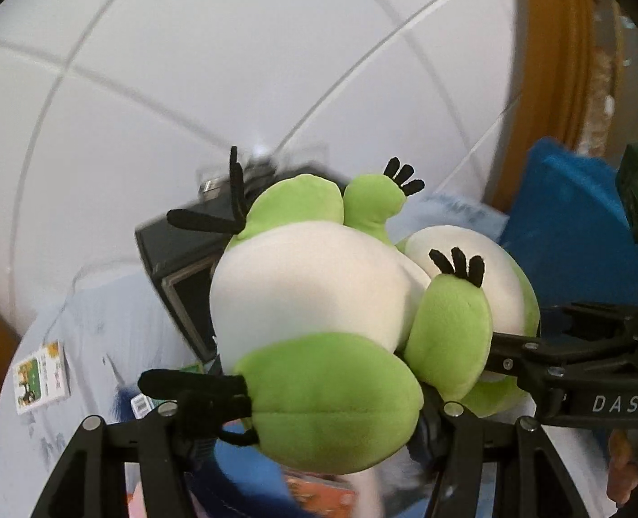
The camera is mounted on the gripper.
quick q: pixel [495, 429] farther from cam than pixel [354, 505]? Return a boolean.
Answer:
false
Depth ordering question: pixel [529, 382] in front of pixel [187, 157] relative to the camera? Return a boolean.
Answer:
true
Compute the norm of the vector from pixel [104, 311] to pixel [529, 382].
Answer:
approx. 59.5 cm
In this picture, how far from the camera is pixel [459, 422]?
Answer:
approx. 6.3 cm
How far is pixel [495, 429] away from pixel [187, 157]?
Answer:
approx. 50.5 cm
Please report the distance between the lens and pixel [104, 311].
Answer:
approx. 40.9 cm
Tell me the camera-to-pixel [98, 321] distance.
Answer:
approx. 38.9 cm
